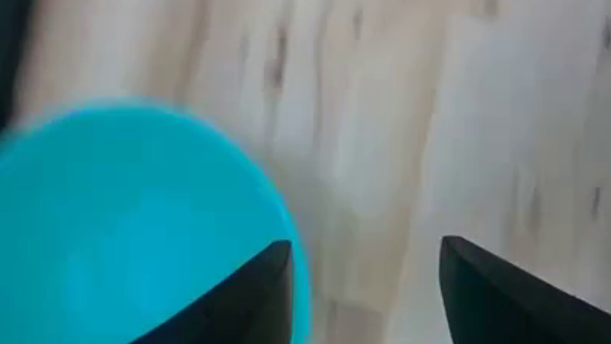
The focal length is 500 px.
- Estimate, in the real 3D scene, the distance from the point at <171, 278> to the single teal bowl at <106, 238>. Roughly is fine. Reply in plain English.
- Roughly 0.04 meters.
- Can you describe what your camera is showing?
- A blurry view shows part of a round teal object, which looks like a bowl, on a pale wooden surface, with two dark gripper fingers at the bottom.
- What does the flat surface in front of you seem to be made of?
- It seems to be made of light-coloured wood.
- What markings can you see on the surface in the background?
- It has streaky grain with scattered darker marks.
- I wonder if the point at <244, 49> is further away from the camera than the point at <577, 240>. (yes/no)
- yes
- Report the point-to-point distance between the point at <158, 186> and the point at <317, 112>. Roughly is fine. Reply in plain English.
- Straight line: 0.08 meters.
- How far away does the single teal bowl at <106, 238> sit from the point where this was shot? Roughly is fine. Reply in plain English.
- It's roughly 0.23 meters from the lens.
